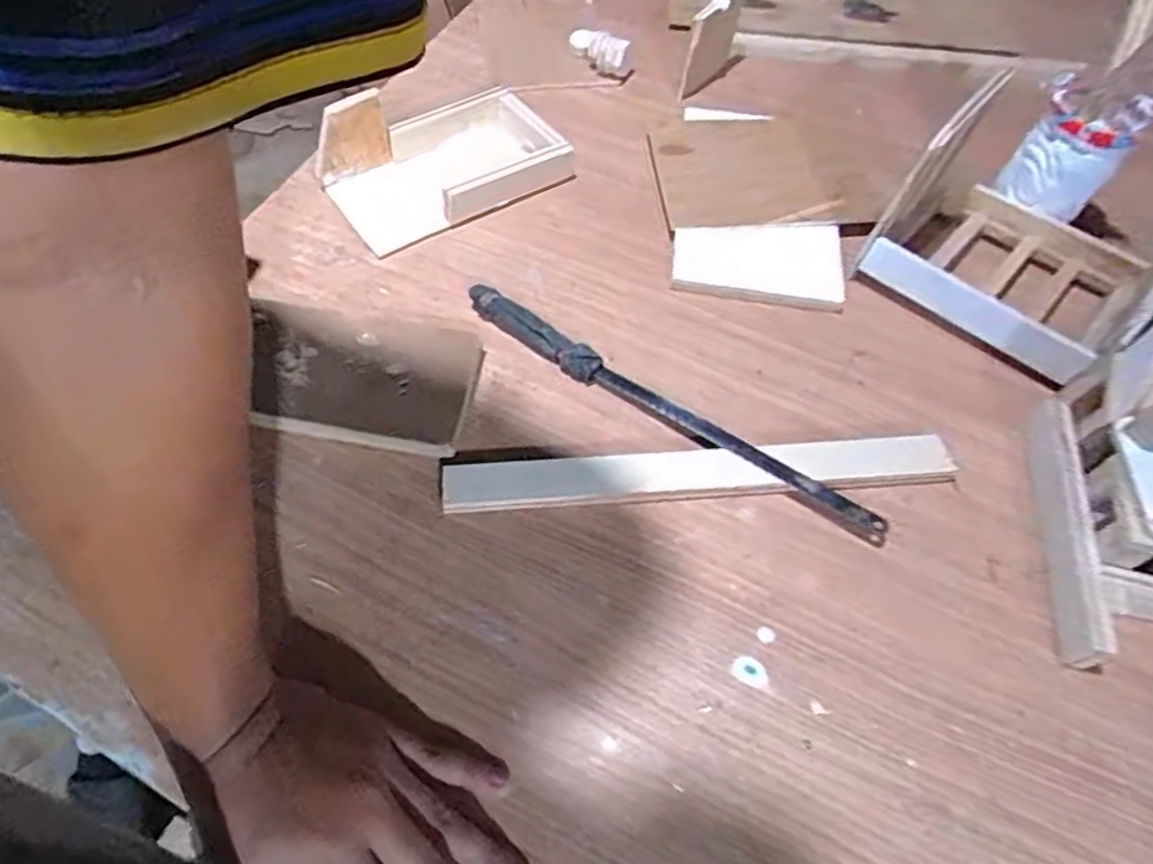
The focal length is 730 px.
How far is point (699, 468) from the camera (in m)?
0.458
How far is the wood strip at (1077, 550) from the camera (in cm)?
44.1
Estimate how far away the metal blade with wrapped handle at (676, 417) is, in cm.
48.4
